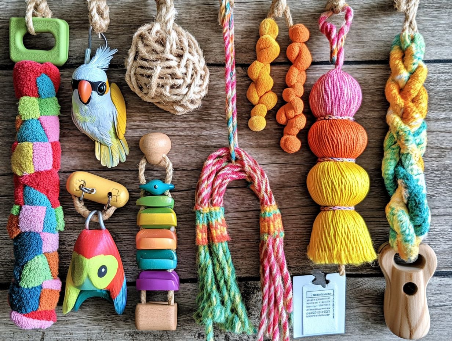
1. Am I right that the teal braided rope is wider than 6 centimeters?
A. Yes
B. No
B. No
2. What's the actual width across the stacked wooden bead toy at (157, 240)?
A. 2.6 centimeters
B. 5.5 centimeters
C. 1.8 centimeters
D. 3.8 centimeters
D. 3.8 centimeters
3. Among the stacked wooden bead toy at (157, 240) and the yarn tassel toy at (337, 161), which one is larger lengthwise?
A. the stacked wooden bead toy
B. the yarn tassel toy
B. the yarn tassel toy
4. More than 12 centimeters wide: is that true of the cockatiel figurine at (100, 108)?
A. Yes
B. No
B. No
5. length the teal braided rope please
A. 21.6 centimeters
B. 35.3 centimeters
A. 21.6 centimeters
